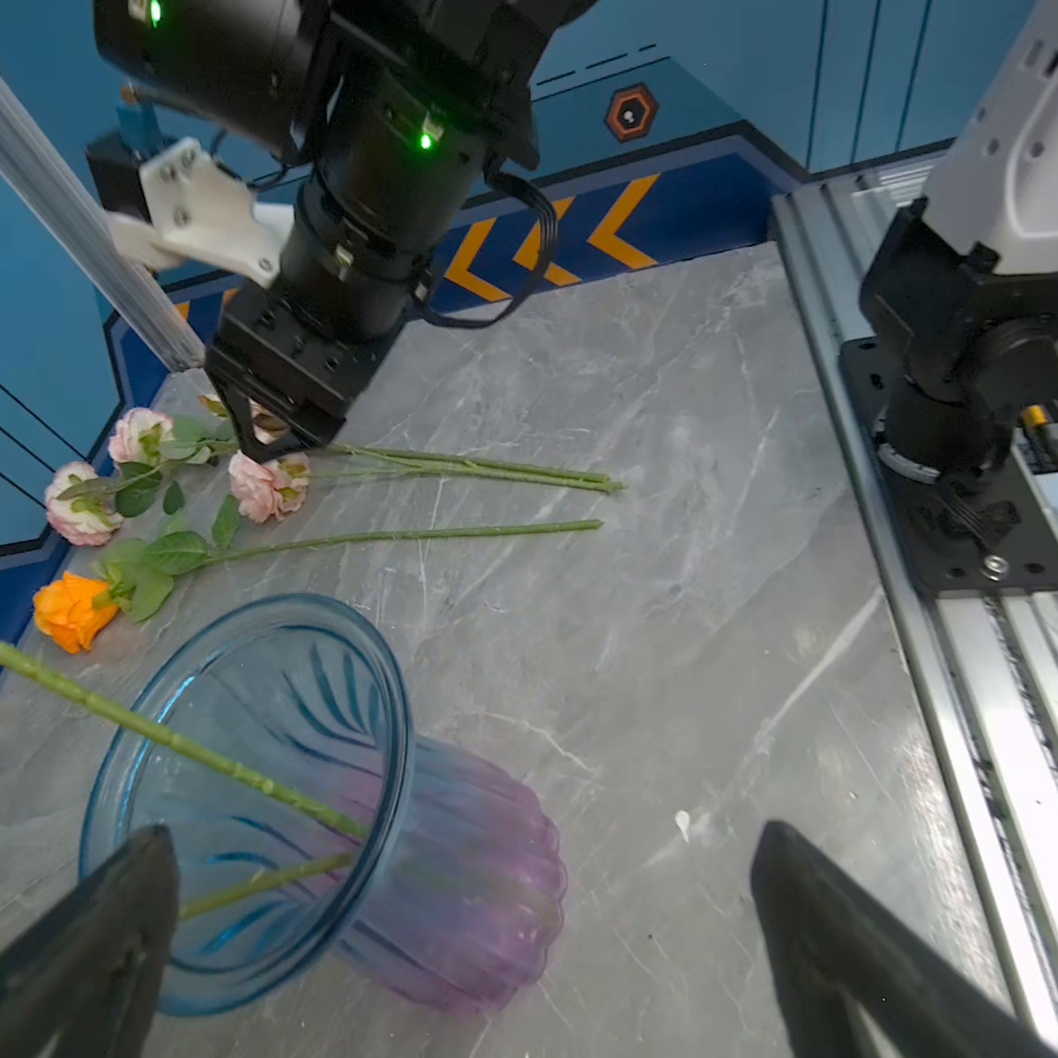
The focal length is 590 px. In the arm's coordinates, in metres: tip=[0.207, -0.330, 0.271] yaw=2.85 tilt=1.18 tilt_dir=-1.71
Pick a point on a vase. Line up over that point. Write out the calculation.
Vase: pixel (279, 689)
Going straight down, the gripper lands at: (634, 977)
Error right in the image ≈ -0.084 m
Error up in the image ≈ 0.065 m
Image right, in the arm's axes = (cos(yaw), sin(yaw)) = (cos(2.85), sin(2.85)) = (-0.958, 0.287)
Image up, in the arm's axes = (-sin(yaw), cos(yaw)) = (-0.287, -0.958)
Move = error right × image right + error up × image up = -0.084 × (-0.958, 0.287) + 0.065 × (-0.287, -0.958) = (0.062, -0.086) m
Target = tip + move = (0.207, -0.330) + (0.062, -0.086) = (0.269, -0.416) m
Length of the move = √(0.062² + (-0.086)²) = 0.106 m
Already lined up (within 0.02 m)? 0.106 ≥ 0.02, so no
